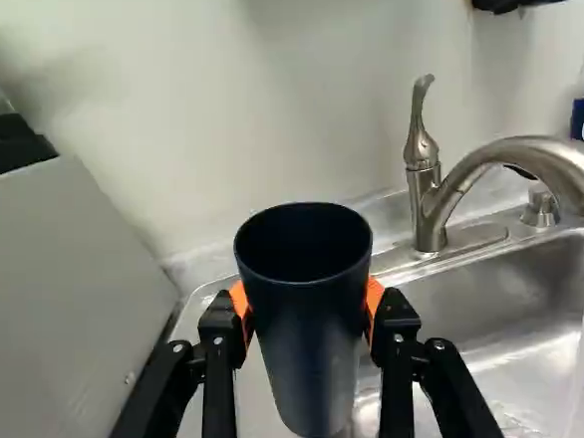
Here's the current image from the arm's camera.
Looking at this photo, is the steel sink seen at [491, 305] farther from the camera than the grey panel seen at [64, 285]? Yes.
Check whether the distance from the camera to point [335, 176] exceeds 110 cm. No.
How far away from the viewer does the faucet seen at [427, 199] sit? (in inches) ~13.6 in.
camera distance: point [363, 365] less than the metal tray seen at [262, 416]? No.
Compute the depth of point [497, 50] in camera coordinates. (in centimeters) ~38.0 cm.
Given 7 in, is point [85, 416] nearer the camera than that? No.
